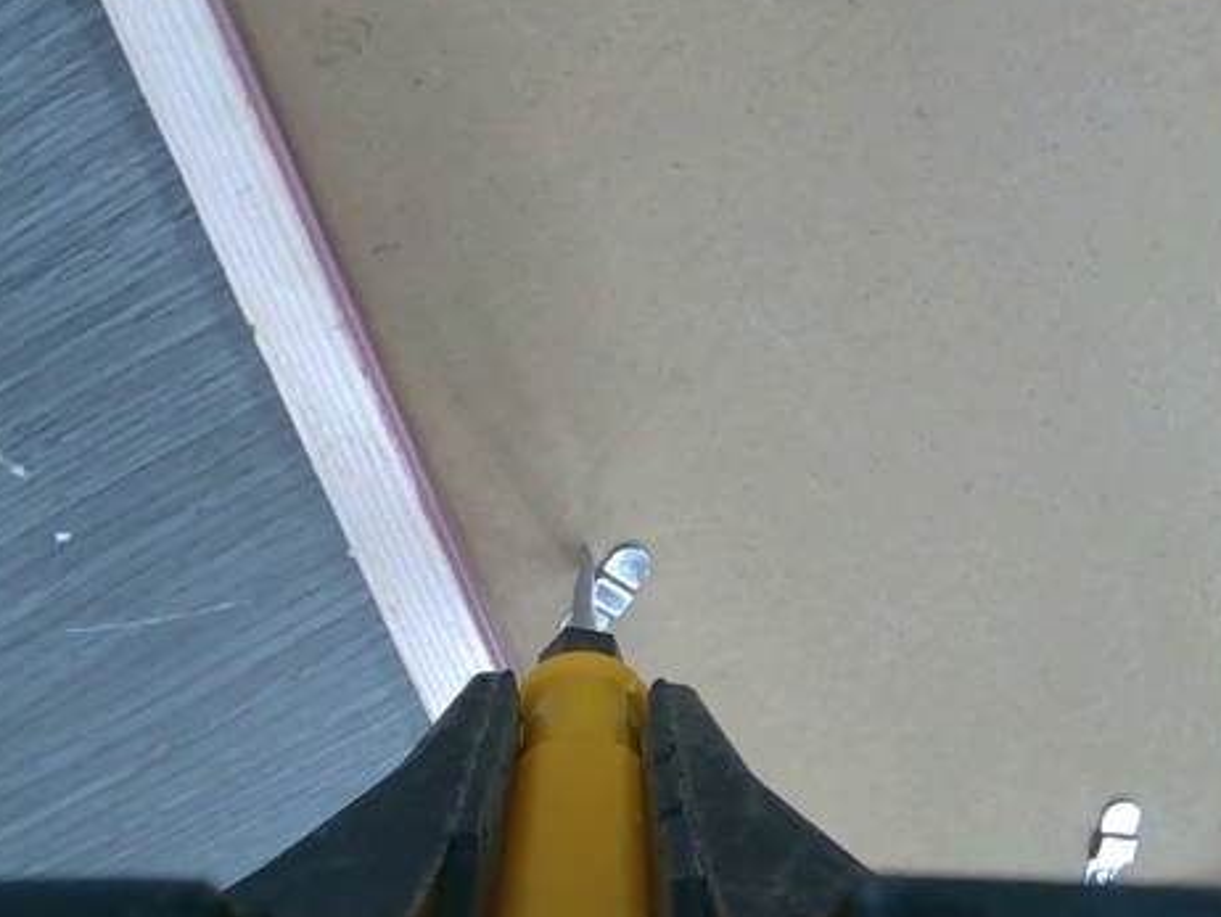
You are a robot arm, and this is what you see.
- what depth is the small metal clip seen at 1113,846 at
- The small metal clip seen at 1113,846 sits about 24.2 cm away.
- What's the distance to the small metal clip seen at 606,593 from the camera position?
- Close to 22.1 cm.
